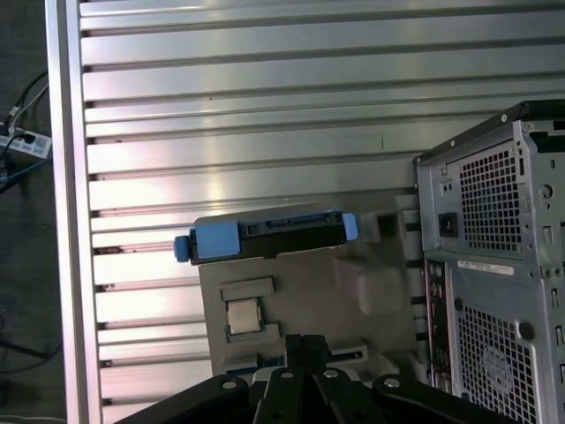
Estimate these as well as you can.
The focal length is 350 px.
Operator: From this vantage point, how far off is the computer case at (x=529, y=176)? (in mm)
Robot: 212 millimetres
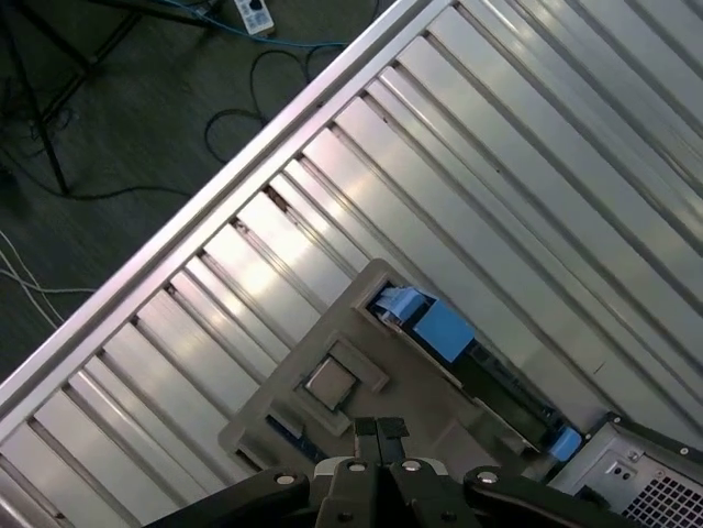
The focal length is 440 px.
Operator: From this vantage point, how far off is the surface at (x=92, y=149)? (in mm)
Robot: 1203 millimetres
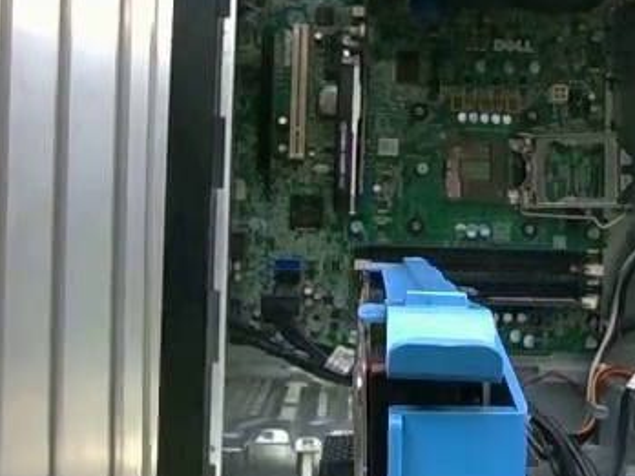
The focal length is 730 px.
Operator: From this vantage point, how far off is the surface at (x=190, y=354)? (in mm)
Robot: 319 millimetres
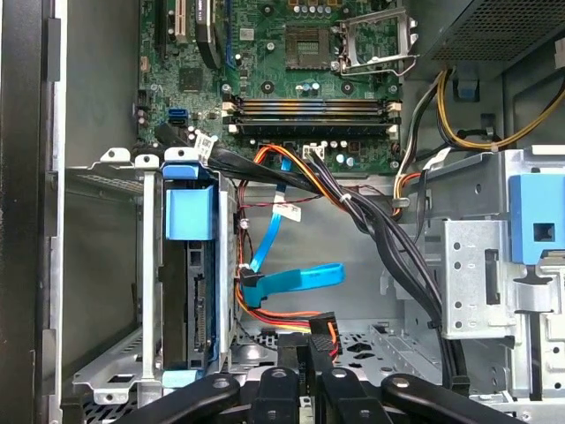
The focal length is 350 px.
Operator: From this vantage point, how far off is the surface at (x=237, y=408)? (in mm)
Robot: 101 millimetres
